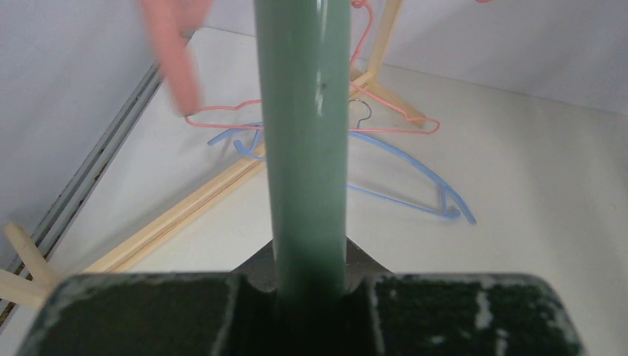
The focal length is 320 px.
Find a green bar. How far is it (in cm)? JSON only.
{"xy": [301, 25], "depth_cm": 4.9}
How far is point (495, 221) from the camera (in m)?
0.517
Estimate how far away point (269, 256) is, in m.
0.090
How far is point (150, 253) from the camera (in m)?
0.426
